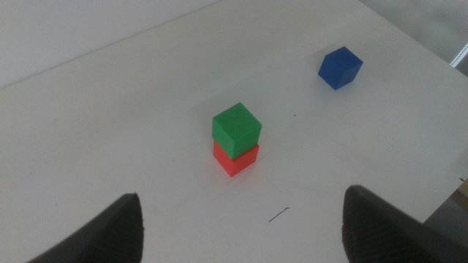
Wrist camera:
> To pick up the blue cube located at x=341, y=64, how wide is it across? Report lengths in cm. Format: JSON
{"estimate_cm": 7.0}
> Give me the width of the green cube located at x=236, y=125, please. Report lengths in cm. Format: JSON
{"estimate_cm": 6.5}
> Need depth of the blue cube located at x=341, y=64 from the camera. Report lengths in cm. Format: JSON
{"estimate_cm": 61.3}
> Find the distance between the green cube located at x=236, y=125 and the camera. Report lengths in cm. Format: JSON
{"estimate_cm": 45.2}
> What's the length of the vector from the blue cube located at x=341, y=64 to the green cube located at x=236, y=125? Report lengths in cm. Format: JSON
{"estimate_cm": 27.7}
